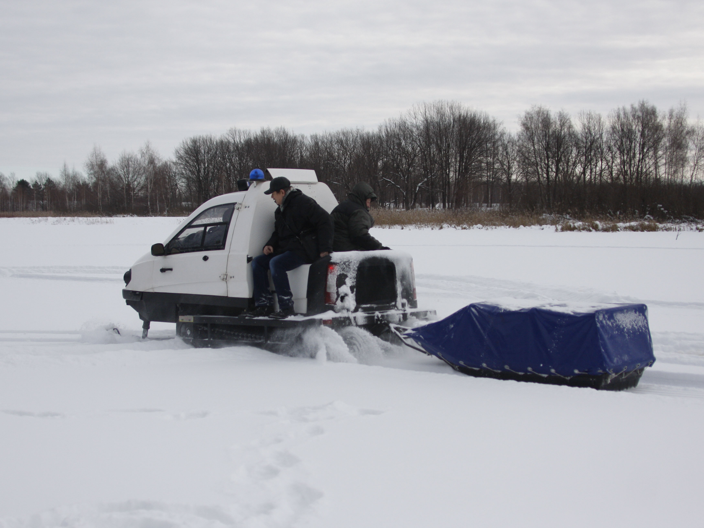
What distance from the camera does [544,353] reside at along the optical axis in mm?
4917

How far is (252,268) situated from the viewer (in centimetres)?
652

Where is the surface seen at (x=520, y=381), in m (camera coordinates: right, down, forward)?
(1.52, 1.06, 5.14)

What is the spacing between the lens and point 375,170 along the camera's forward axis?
71.2 metres

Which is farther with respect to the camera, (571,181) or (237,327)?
(571,181)

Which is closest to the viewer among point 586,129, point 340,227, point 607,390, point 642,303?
point 607,390

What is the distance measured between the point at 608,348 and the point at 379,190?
68.0 metres

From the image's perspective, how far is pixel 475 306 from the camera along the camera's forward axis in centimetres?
541

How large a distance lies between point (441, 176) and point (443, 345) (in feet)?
203

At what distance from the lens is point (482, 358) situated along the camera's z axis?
208 inches

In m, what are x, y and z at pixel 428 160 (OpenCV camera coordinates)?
(8.78, -11.93, 65.79)

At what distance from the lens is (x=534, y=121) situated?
2463 inches

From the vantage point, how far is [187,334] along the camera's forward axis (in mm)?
7107

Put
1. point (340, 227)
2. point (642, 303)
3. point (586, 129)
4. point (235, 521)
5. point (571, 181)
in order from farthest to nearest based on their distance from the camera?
1. point (586, 129)
2. point (571, 181)
3. point (340, 227)
4. point (642, 303)
5. point (235, 521)

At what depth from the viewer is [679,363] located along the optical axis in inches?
232

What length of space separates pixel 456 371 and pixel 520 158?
63.6 meters

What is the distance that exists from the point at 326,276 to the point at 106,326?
3521 mm

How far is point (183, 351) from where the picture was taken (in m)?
6.41

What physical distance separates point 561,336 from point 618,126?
208ft

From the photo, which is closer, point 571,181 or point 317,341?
point 317,341

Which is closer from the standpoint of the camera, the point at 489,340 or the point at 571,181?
the point at 489,340

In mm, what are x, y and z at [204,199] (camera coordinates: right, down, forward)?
(-18821, -8269, 72991)

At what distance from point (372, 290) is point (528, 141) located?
61658mm
